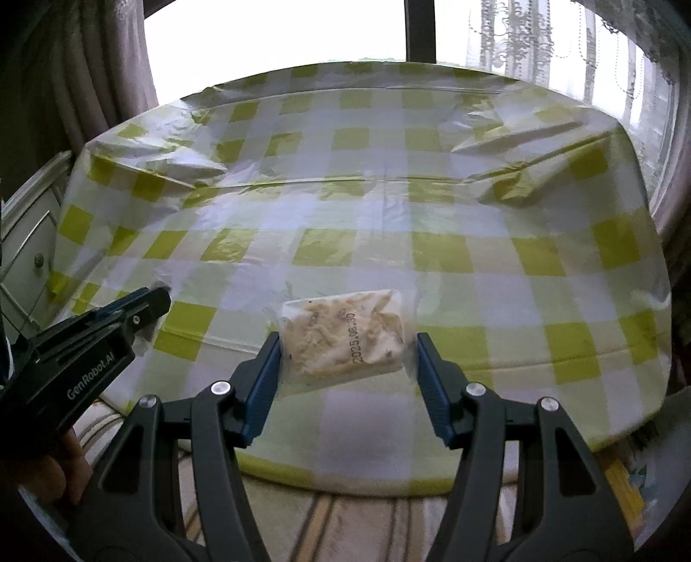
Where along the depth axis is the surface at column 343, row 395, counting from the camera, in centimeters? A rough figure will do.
16 cm.
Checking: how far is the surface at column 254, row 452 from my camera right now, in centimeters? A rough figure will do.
13 cm.
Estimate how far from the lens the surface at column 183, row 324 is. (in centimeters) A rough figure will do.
20 cm.
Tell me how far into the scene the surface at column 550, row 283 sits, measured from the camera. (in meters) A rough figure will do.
0.20 m.
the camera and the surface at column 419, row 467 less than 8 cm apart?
No.
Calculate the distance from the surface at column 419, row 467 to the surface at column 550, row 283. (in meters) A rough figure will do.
0.20 m.
